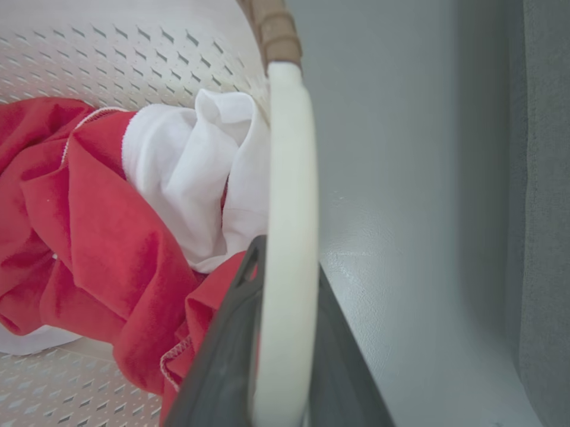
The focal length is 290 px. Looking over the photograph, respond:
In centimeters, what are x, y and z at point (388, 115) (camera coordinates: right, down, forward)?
(7.4, -6.9, 21.2)

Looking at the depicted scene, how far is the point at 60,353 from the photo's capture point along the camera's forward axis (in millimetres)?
189

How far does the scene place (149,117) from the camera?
156mm

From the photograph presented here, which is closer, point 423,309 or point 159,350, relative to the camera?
point 159,350

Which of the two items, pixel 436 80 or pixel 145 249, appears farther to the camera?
pixel 436 80

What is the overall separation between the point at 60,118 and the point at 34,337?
142 mm

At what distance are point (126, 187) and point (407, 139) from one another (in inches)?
7.13

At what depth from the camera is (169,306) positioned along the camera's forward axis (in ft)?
0.481

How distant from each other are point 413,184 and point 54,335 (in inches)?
10.56

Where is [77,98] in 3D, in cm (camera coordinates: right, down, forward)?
(-12.2, -6.8, 17.6)

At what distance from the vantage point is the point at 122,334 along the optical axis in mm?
144

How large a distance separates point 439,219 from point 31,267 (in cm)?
26.0

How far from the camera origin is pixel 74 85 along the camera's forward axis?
168 millimetres

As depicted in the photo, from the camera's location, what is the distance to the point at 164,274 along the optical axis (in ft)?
0.466

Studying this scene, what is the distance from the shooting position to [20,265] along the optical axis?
16.2 centimetres

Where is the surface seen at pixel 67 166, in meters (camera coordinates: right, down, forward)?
(-0.114, -0.024, 0.154)

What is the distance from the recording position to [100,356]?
188 mm

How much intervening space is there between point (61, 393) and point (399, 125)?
0.269m

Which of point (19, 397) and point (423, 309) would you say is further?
point (423, 309)

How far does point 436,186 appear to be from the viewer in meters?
0.205

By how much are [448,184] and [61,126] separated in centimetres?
25.5
